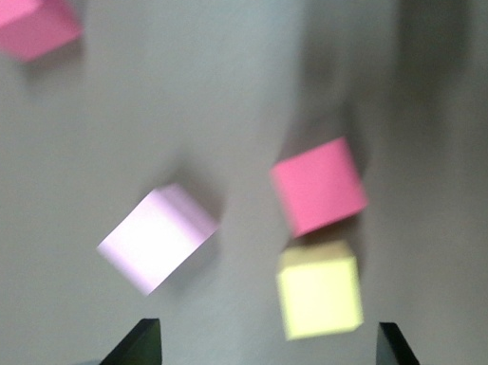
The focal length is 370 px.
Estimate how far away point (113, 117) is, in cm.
35.2
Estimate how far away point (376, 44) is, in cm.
34.2
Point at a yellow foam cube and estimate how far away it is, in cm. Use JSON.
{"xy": [318, 281], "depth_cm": 30.4}
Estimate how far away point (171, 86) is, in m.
0.35
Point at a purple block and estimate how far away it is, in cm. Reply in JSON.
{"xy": [168, 226], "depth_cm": 30.3}
